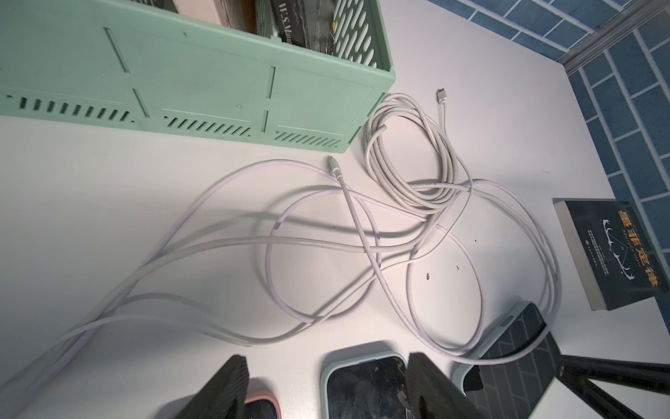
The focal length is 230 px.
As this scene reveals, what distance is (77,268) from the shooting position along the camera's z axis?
143 millimetres

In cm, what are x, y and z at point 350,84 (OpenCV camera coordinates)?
(1.5, -8.8, 15.9)

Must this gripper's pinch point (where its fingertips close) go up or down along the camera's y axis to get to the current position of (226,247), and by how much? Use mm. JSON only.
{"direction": "up", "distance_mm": 33}

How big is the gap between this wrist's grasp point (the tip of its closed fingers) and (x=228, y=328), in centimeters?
9.8

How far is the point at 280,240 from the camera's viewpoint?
0.187 metres

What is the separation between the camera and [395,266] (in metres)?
0.226

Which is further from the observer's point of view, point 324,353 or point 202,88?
point 324,353

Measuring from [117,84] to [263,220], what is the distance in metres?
0.117

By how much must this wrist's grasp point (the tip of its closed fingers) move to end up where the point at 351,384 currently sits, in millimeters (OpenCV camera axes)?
(18, 62, 80)

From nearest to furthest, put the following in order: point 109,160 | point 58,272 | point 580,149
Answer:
point 58,272, point 109,160, point 580,149

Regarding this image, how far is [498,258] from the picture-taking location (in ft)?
0.924

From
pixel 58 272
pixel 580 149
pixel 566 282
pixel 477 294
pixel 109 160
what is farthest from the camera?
pixel 580 149

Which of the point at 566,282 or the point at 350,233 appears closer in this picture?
the point at 350,233

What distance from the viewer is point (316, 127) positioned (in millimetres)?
197

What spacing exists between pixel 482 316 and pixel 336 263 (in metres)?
0.172

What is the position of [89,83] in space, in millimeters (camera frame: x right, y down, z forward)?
(-139, -77, 137)

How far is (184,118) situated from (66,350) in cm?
15.0

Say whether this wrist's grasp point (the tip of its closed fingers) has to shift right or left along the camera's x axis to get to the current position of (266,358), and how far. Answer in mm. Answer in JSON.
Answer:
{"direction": "left", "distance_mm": 44}

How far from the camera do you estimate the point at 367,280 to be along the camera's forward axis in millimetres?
211

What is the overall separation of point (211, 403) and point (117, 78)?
0.556ft

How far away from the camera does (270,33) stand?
13.5cm

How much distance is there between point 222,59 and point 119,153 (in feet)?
0.339

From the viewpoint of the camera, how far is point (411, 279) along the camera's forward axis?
0.228 meters

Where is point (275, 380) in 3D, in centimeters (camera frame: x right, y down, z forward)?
(-3.6, 10.3, 16.5)

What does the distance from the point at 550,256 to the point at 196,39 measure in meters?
0.443

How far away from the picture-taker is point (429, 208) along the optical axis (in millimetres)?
262
